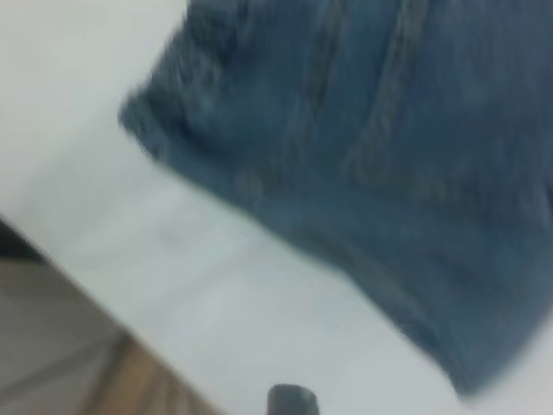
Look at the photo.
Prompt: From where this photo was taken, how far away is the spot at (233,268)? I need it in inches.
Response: Somewhere near 18.2 in.

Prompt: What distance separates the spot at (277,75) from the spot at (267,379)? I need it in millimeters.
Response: roughly 178 mm

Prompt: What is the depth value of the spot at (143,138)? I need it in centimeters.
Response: About 48.2 cm from the camera.

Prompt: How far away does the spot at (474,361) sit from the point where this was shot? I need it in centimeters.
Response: Depth: 38.7 cm.

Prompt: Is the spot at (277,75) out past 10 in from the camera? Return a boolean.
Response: True

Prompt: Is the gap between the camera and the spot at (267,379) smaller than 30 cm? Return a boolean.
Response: False

